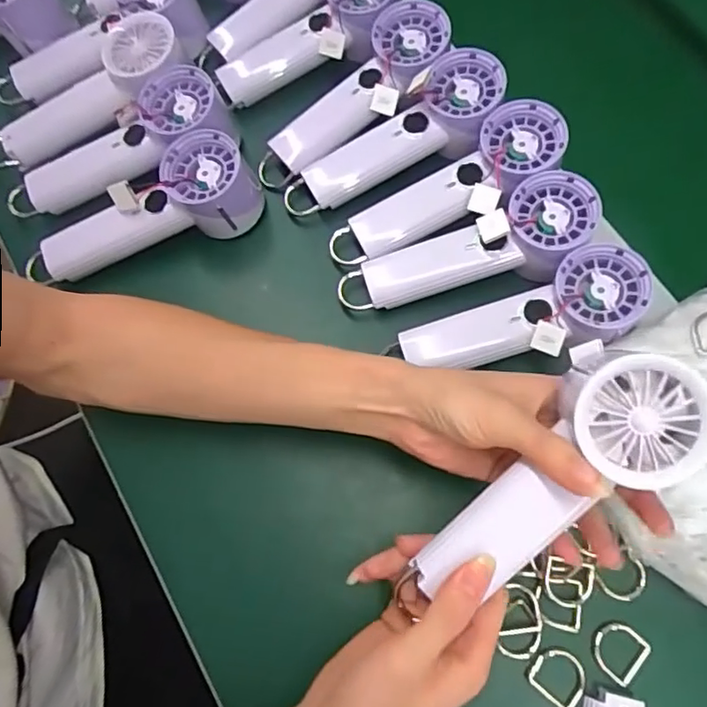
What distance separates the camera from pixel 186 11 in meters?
0.496

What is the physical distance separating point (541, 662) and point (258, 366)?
264 millimetres

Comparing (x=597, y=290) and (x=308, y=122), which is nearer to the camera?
(x=597, y=290)

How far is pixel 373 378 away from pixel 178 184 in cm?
21.7

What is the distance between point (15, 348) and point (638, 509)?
0.378 m

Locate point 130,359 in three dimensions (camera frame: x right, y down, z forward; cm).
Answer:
(-14.4, 0.4, 37.6)

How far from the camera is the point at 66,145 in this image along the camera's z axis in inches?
18.88

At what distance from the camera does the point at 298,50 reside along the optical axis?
1.631ft

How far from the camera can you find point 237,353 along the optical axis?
0.371 m

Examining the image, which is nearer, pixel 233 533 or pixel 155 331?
pixel 155 331

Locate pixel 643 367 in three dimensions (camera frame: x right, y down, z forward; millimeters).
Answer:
(135, 6, 271)

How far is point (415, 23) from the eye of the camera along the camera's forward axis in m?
0.468

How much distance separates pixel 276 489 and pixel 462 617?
191 mm

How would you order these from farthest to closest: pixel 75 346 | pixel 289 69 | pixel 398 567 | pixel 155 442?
pixel 289 69
pixel 155 442
pixel 75 346
pixel 398 567

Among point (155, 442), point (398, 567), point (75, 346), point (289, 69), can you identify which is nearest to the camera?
point (398, 567)

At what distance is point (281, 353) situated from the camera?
0.367 metres

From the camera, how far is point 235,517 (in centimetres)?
44.4

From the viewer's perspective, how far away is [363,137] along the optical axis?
0.468 meters

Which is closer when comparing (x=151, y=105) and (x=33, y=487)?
(x=151, y=105)

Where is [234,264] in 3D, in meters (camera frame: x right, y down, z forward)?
(-0.100, -0.075, 0.490)

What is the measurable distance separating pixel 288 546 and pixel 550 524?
21.6cm

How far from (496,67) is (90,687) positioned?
0.580m

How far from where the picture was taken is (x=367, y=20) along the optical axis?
1.555 ft
